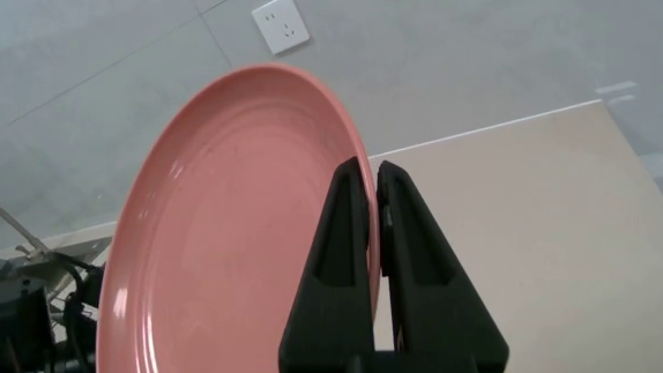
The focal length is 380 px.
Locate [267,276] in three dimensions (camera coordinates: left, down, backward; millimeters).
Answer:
(26, 36, -153)

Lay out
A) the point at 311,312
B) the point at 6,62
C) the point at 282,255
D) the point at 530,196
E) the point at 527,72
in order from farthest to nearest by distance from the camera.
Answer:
the point at 6,62 > the point at 527,72 > the point at 530,196 > the point at 282,255 > the point at 311,312

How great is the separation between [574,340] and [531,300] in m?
0.053

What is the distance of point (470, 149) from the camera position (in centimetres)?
63.4

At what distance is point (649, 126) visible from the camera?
60.5 centimetres

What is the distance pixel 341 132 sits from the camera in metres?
0.129

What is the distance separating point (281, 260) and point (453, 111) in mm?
610

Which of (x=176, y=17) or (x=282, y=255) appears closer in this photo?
(x=282, y=255)

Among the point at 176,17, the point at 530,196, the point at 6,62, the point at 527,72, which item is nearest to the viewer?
the point at 530,196

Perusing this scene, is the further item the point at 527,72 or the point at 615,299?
the point at 527,72

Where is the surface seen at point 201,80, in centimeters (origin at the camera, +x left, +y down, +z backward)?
(27.0, -22.0, -78.8)

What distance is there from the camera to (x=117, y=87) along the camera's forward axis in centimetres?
86.3

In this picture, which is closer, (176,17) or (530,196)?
(530,196)

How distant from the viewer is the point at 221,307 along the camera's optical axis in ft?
0.537

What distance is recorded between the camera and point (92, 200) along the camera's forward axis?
1.190 m

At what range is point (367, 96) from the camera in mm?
714

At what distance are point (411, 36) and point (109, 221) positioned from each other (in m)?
1.113

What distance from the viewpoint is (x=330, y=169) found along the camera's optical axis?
0.138 meters

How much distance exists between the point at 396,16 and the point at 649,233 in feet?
1.502

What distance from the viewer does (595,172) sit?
0.471 metres

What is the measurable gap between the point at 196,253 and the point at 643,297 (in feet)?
1.252

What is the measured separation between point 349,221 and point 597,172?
50.4cm

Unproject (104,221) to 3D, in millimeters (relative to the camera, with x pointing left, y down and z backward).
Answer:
(741, 114, -1252)
